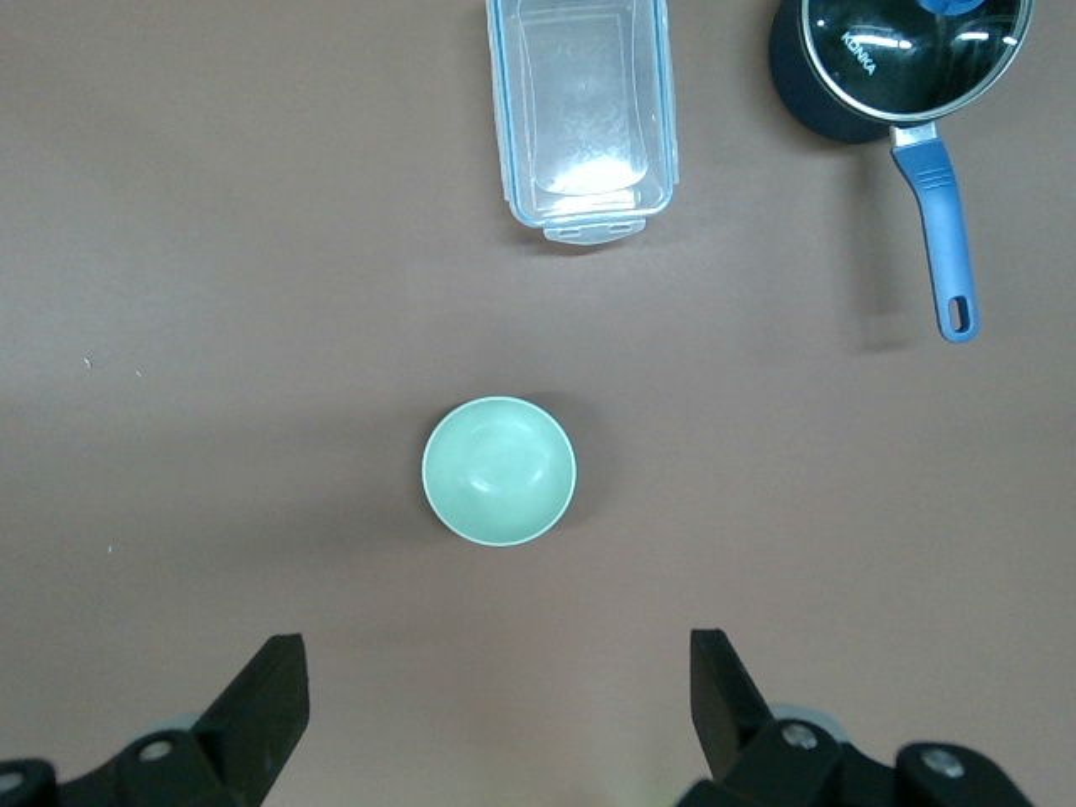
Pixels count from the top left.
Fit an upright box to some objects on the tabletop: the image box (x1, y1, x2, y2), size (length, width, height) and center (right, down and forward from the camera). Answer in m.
1. mint green bowl: [422, 397, 577, 546]; [0.132, 0.132, 0.029]; [-0.035, 0.061, 0.602] m

